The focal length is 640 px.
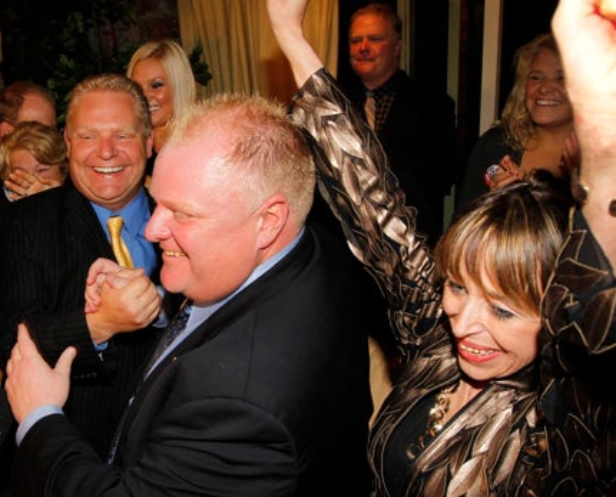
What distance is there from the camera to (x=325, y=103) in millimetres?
1543

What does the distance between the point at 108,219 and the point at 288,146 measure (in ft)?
2.85

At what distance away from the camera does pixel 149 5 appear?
478 cm

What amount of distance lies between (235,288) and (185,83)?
210cm

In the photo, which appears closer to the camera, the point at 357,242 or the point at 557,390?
the point at 557,390

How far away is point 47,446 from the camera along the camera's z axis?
1209mm

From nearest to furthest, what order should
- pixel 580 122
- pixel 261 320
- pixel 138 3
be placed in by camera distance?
pixel 580 122 < pixel 261 320 < pixel 138 3

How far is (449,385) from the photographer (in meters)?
1.38

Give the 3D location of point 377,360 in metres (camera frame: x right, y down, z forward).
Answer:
(0.28, 0.45, 2.59)

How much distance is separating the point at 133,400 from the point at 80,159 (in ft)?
3.09

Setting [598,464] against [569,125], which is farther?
[569,125]

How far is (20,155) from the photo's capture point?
7.99 ft

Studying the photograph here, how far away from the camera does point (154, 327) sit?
2031mm

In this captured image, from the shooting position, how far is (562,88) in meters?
2.64

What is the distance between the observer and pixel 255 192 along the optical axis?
129 cm

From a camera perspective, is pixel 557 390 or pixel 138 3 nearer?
pixel 557 390

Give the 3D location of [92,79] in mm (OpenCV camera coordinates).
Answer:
(-714, -557, 2151)

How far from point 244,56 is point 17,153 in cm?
256

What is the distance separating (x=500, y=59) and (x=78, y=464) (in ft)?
11.3

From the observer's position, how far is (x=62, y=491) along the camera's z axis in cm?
113

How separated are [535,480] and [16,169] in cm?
210

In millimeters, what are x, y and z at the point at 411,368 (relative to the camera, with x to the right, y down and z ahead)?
(242, 281, 1494)

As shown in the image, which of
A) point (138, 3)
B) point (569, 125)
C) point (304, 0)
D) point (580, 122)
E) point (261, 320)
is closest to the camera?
point (580, 122)
